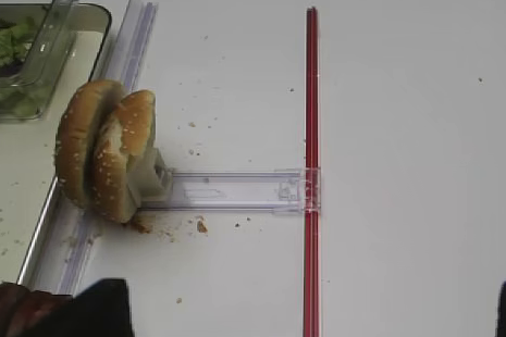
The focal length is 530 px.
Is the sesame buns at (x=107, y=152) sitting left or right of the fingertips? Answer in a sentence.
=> Horizontally, the sesame buns at (x=107, y=152) is offset from the gripper to the left.
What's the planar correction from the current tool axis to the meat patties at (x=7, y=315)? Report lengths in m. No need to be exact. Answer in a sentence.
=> To center the meat patties at (x=7, y=315) on the tool axis, the gripper moves 0.16 m left and 0.09 m down.
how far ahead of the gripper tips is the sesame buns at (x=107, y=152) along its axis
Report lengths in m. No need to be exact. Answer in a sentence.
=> Along where the gripper points, the separation between its tips and the sesame buns at (x=107, y=152) is 0.21 m.
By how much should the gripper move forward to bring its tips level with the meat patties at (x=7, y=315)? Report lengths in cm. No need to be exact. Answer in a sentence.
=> Moving straight along its axis, the tool tip reaches the level of the meat patties at (x=7, y=315) after 13 cm.
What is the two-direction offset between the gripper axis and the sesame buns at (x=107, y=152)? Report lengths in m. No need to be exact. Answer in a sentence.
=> In the gripper frame, pointing the fingers straight at the sesame buns at (x=107, y=152) calls for a shift of 0.13 m left and 0.04 m down.
